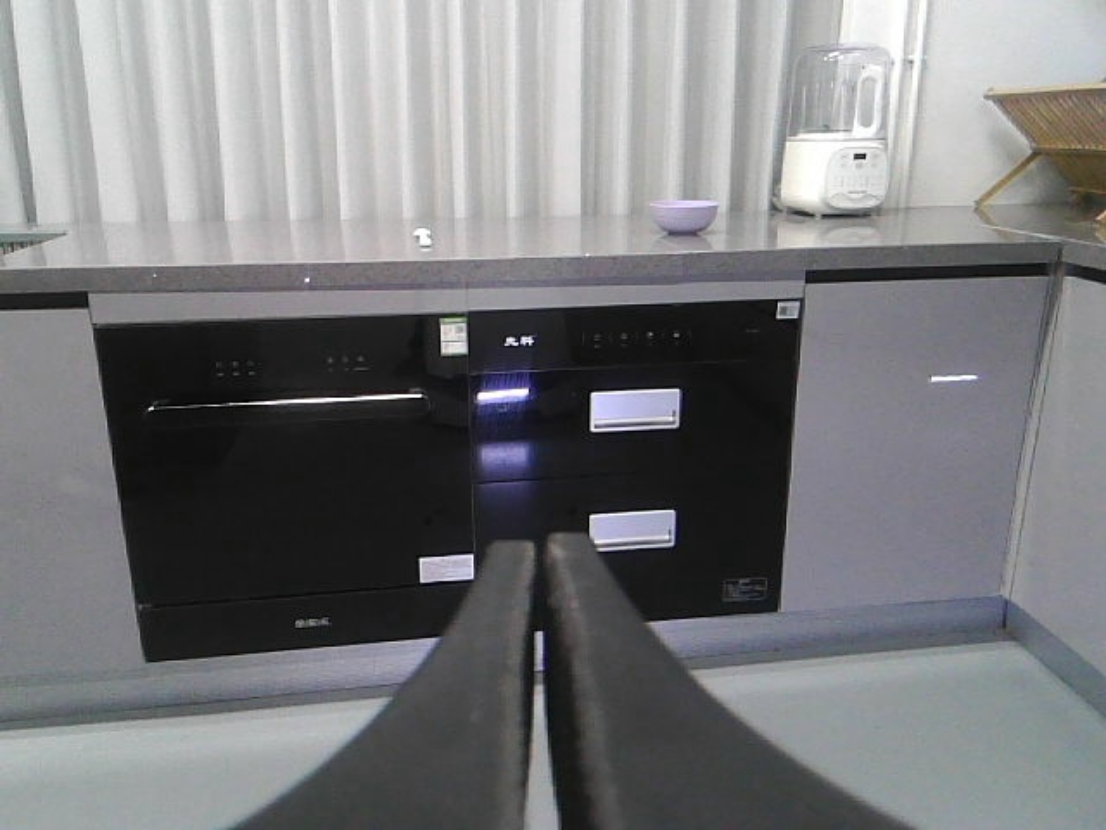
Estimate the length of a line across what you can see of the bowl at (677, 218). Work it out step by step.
Physical size ≈ 11.2 cm
Endpoints: (654, 218), (714, 218)
Apparent size = 714 − 654 = 60 px
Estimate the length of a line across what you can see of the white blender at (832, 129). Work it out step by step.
Physical size ≈ 22.4 cm
Endpoints: (787, 124), (886, 135)
Apparent size = √((886 − 787)² + (135 − 124)²) = 100 px
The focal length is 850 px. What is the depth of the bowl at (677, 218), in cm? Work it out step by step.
Depth = focal length × physical size / apparent size = 850 × 11.2 / 60 = 158.7 cm
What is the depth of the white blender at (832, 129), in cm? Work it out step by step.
Depth = focal length × physical size / apparent size = 850 × 22.4 / 100 = 190.4 cm
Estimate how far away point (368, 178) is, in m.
1.980
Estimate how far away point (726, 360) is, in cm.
150.4
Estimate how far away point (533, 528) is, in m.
1.552
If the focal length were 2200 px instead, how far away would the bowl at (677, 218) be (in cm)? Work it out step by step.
Depth = focal length × physical size / apparent size = 2200 × 11.2 / 60 = 410.7 cm
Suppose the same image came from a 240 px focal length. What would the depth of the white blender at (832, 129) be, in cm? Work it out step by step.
Depth = focal length × physical size / apparent size = 240 × 22.4 / 100 = 53.8 cm
